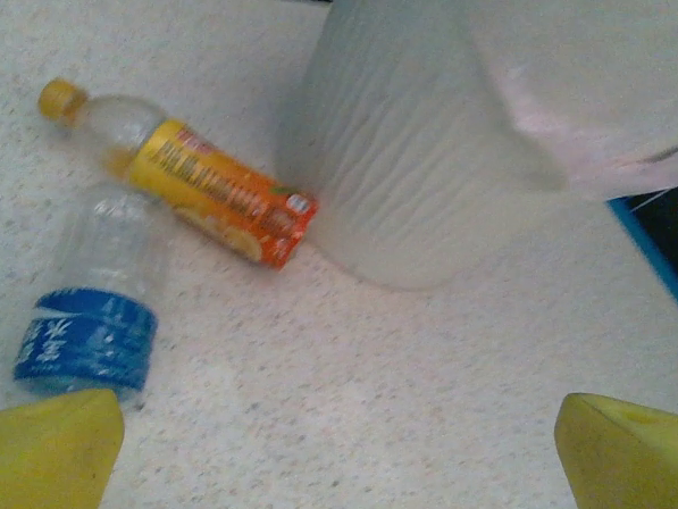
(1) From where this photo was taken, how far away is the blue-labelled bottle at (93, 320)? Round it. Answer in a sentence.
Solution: The blue-labelled bottle at (93, 320) sits about 22cm away.
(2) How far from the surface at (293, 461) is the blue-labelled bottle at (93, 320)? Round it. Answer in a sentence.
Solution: I get 16cm.
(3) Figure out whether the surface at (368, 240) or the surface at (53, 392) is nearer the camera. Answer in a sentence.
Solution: The surface at (53, 392) is closest.
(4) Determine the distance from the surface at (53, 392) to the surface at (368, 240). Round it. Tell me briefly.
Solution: roughly 22cm
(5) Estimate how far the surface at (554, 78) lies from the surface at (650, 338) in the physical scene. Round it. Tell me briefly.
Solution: Looks like 46cm.
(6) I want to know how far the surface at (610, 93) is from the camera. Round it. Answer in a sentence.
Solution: Its depth is about 19cm.
